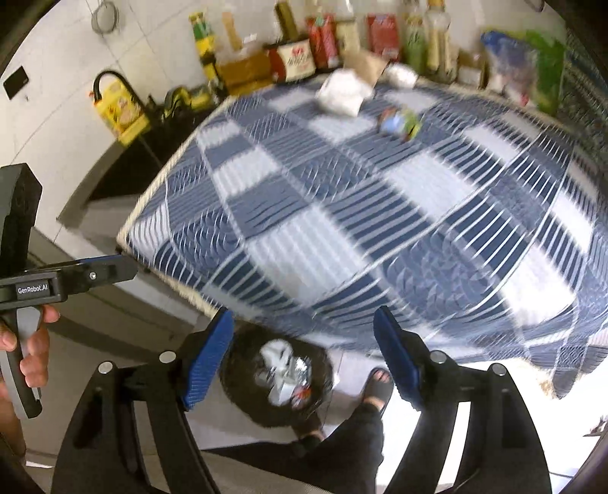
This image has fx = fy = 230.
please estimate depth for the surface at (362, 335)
About 9.3 inches

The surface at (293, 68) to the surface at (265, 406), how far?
About 29.3 inches

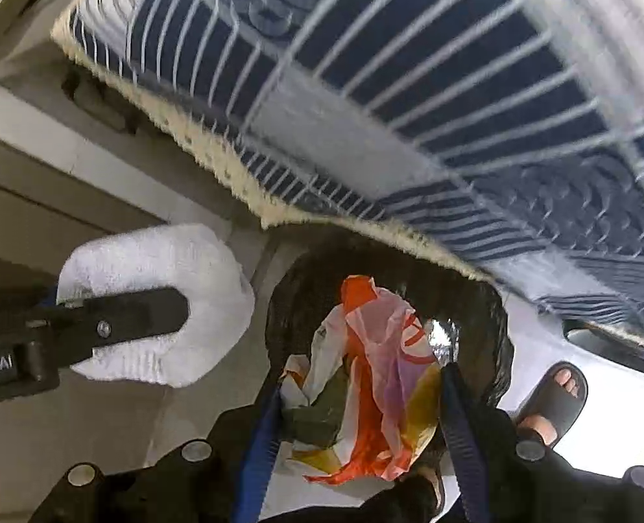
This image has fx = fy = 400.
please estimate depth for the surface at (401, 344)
About 4.1 inches

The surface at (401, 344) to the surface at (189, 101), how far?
About 6.8 inches

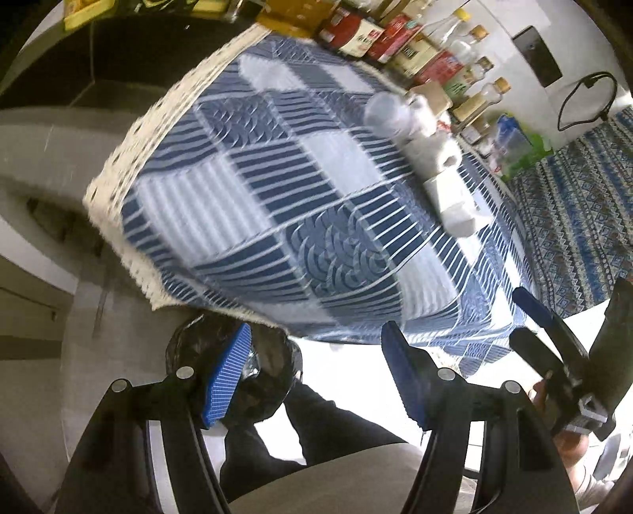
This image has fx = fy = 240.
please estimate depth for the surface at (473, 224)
About 9.5 inches

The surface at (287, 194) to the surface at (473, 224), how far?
About 8.4 inches

